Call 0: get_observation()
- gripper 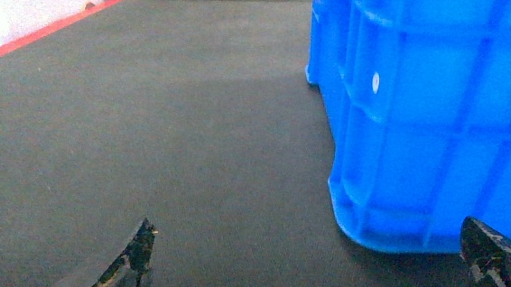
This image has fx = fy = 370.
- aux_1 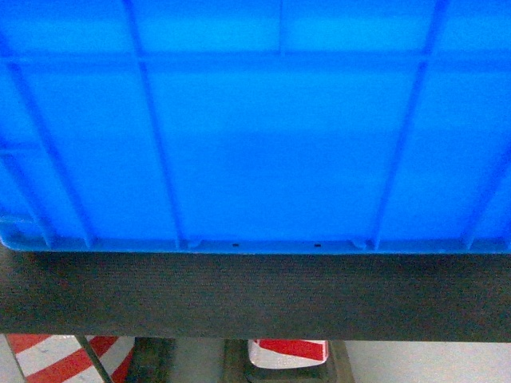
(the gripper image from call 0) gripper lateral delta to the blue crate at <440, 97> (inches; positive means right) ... 2.7
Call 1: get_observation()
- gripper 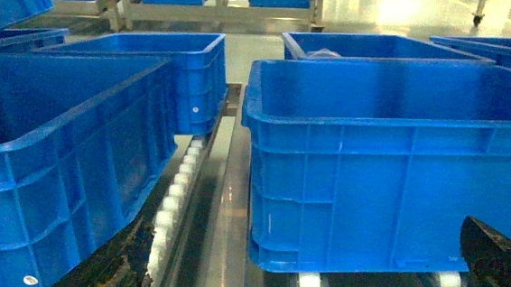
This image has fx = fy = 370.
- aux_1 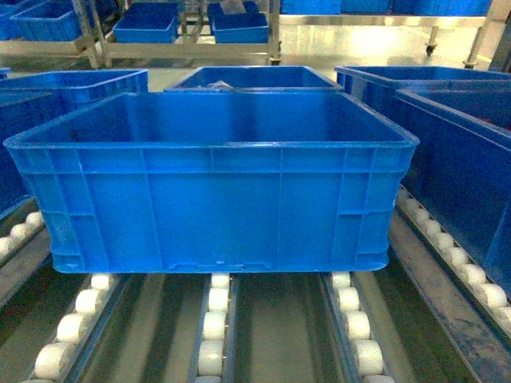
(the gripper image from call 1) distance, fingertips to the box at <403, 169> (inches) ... 9.3
